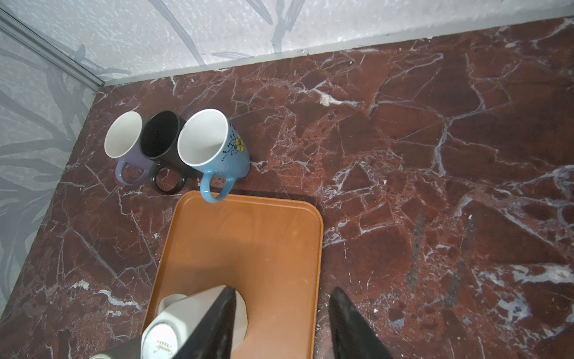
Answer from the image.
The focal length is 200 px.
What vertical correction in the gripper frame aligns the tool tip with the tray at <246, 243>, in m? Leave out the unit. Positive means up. -0.142
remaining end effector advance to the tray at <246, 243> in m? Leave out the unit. 0.186
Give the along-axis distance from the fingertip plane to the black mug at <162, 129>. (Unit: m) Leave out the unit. 0.294
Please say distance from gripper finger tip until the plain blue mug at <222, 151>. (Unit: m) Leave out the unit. 0.206
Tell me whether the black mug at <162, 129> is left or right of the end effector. left
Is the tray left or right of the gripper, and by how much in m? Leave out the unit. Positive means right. -0.050
